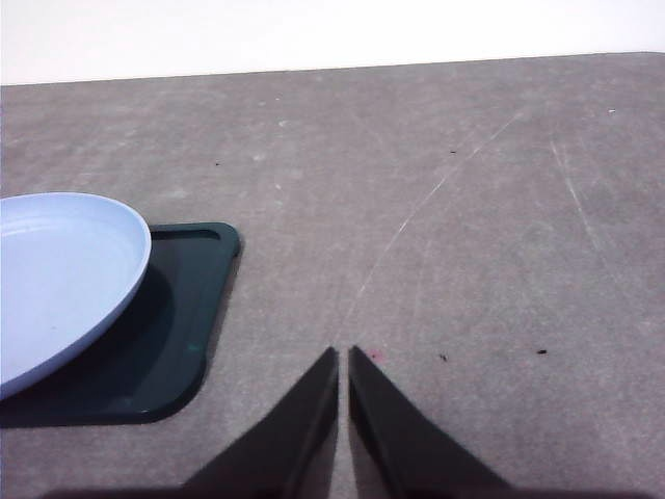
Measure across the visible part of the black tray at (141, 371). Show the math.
Real size ≈ 15.1 cm
Edges: (75, 424), (237, 236)
Size in pixels = √((237 - 75)² + (424 - 236)²) = 248 px
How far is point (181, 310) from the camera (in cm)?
28.5
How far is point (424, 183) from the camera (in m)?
0.401
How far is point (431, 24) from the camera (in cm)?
63.2
